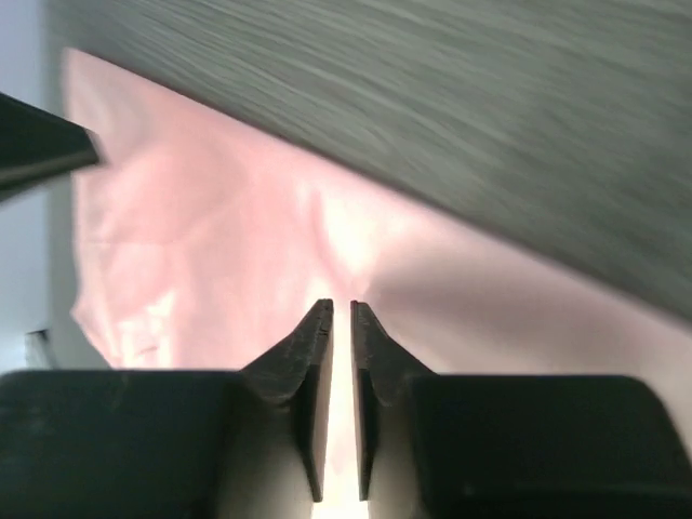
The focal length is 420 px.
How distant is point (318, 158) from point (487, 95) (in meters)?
0.07

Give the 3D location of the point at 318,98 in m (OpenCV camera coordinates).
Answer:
(-0.011, -0.061, 0.161)

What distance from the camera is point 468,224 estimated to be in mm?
129

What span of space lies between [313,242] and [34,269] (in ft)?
1.65

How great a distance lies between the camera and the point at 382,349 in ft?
0.32

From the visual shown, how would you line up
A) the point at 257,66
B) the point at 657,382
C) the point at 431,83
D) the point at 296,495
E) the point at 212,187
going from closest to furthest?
the point at 296,495 → the point at 657,382 → the point at 431,83 → the point at 257,66 → the point at 212,187

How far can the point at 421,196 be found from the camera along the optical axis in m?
0.14

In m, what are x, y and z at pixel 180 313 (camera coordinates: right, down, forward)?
(-0.106, 0.034, 0.267)

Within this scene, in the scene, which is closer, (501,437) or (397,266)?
(501,437)

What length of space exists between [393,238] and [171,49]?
0.17m

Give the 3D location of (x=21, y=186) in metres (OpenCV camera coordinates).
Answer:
(-0.156, -0.035, 0.200)

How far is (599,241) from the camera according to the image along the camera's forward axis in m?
0.11

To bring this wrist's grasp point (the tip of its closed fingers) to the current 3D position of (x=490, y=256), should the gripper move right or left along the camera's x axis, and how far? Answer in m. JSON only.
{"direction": "right", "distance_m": 0.045}

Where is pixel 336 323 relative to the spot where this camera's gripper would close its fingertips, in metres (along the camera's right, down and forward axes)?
(-0.002, 0.008, 0.024)

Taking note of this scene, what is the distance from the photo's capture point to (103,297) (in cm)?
35.8

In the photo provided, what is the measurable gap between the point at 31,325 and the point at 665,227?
2.241 ft

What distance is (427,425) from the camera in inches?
1.27

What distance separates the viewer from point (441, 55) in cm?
12.6

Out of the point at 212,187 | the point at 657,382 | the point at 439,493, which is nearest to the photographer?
the point at 439,493

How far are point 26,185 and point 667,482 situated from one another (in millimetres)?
253

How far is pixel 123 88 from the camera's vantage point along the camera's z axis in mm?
268

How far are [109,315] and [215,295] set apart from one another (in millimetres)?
178

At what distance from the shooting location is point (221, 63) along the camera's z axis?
0.20 m

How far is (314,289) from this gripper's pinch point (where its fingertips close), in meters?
0.03

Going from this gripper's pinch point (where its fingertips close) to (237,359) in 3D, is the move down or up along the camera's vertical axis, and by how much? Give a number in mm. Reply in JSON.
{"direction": "down", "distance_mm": 37}

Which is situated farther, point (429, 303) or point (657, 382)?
point (429, 303)

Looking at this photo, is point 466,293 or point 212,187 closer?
point 466,293
